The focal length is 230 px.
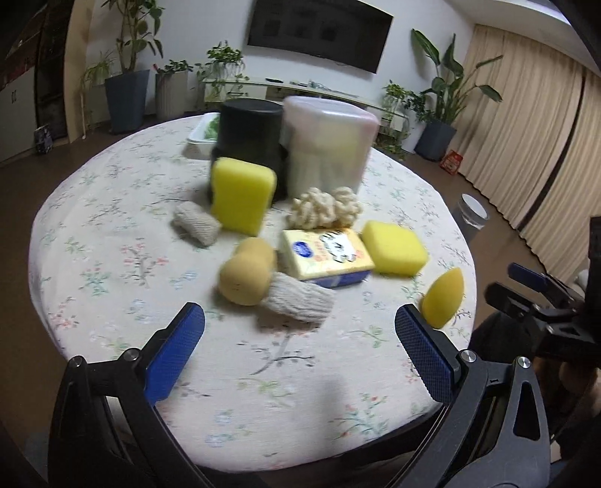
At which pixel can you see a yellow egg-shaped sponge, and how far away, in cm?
[443, 297], 18.2 cm

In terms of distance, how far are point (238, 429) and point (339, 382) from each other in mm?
76

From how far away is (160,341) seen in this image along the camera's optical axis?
0.07 metres

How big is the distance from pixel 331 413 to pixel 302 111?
268 millimetres

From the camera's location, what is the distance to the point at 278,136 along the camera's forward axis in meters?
0.22

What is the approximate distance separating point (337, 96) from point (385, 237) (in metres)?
2.09

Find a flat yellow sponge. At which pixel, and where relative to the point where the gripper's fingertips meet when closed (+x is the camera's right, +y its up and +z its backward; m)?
(395, 247), offset (0.100, 0.027, -0.095)

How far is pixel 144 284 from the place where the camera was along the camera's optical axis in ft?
0.53

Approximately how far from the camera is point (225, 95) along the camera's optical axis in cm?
151.4

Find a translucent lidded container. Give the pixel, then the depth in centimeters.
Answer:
[327, 143], 23.6 centimeters

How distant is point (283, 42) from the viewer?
5.027ft

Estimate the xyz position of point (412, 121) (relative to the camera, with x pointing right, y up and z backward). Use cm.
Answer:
(127.3, 132.1, -212.6)

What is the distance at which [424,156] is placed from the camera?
2368 mm

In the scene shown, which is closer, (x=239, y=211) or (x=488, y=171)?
(x=239, y=211)

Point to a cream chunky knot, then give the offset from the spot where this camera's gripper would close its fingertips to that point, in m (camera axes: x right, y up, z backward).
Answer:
(324, 208), offset (0.023, 0.062, -0.074)

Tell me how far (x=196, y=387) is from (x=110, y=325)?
0.277 ft

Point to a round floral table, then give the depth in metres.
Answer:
[113, 262], 0.163 metres

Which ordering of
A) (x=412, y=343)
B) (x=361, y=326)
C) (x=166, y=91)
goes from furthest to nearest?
(x=166, y=91)
(x=361, y=326)
(x=412, y=343)

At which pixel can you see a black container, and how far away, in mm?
(250, 137), 201 mm

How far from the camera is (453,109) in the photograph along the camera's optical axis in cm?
196.5

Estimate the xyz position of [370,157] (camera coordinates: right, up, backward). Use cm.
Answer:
(16.4, 18.7, -48.8)

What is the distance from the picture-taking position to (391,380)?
5.65 inches

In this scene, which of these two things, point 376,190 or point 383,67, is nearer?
point 376,190
